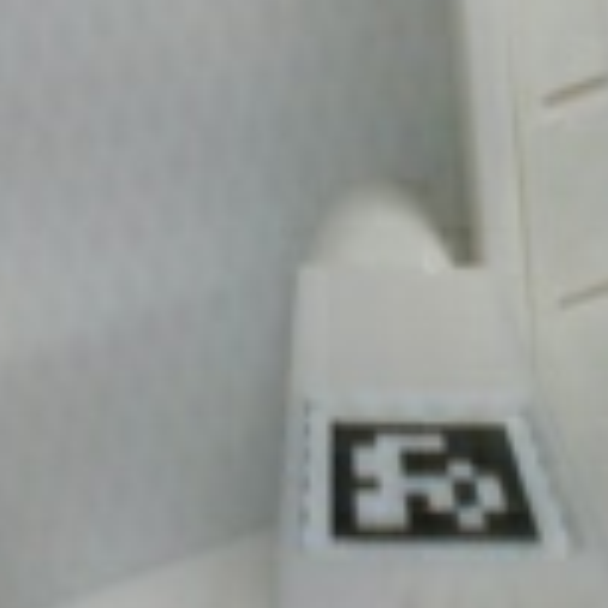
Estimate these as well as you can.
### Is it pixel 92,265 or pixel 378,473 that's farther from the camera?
pixel 92,265

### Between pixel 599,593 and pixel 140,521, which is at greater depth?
pixel 140,521

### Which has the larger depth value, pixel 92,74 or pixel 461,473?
pixel 92,74

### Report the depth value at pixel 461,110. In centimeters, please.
16.8

